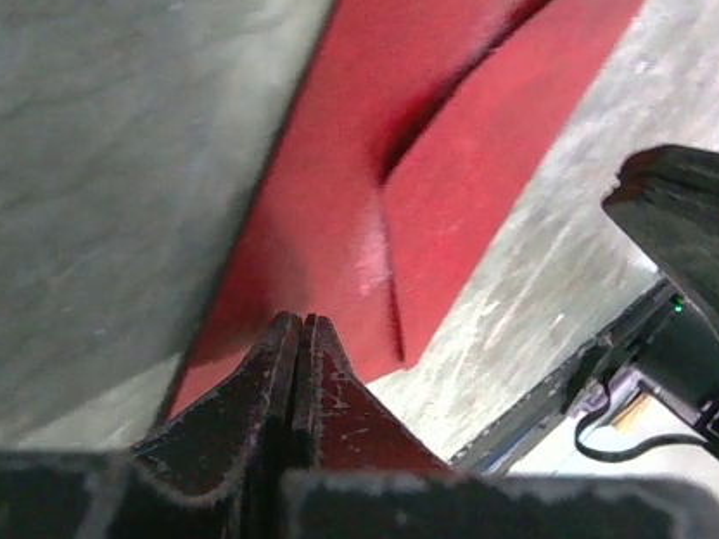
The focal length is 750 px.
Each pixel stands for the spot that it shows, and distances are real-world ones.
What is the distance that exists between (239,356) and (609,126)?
15.3 cm

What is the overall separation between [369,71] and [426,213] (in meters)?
0.057

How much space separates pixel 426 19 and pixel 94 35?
6.3cm

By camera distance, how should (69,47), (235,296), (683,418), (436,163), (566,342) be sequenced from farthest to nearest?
(683,418) → (566,342) → (436,163) → (235,296) → (69,47)

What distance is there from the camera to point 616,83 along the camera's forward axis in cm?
22.3

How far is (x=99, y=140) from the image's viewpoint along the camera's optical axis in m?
0.096

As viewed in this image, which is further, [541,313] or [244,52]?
[541,313]

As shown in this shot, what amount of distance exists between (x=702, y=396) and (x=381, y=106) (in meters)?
0.467

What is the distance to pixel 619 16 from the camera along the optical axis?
18.8 cm

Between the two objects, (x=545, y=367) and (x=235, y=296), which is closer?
(x=235, y=296)

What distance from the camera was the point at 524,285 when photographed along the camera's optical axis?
28.8 cm

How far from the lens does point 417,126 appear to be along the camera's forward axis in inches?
5.89

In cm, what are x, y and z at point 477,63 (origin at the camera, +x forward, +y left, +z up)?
(15.1, -2.4, 4.2)

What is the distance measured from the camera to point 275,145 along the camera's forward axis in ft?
0.403

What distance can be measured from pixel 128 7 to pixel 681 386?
524mm

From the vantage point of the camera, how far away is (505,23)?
15.0 cm

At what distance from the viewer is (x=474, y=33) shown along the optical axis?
143mm

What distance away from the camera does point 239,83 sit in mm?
108

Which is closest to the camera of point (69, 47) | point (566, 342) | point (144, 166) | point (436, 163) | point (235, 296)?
point (69, 47)

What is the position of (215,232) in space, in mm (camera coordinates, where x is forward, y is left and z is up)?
(126, 25, 6)

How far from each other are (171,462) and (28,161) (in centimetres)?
4.2

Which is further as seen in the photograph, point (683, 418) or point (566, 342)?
point (683, 418)

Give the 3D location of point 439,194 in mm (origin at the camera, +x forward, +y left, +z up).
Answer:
(175, -19, 18)
